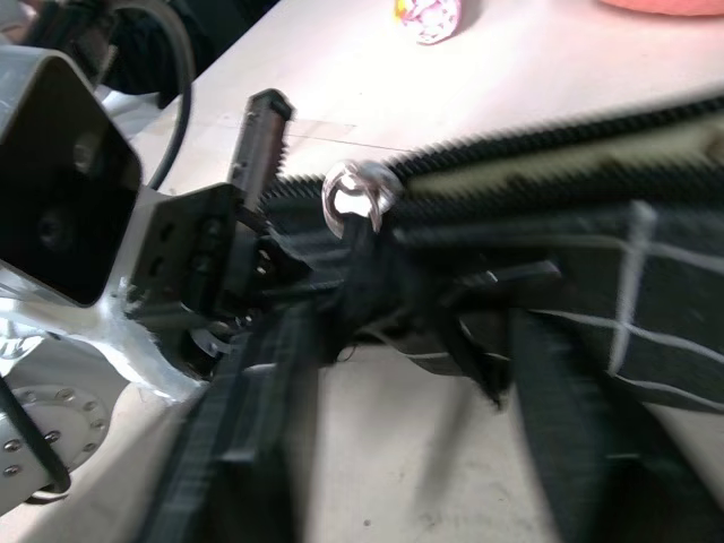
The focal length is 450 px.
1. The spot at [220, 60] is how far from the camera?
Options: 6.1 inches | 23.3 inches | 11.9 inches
23.3 inches
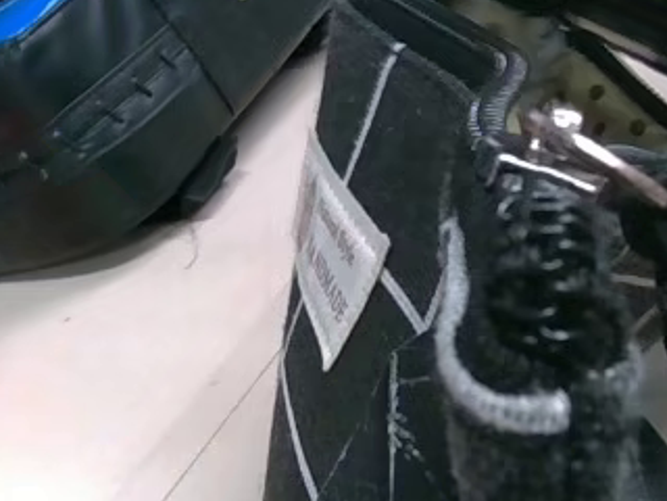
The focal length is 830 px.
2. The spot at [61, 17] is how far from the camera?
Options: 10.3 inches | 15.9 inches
15.9 inches
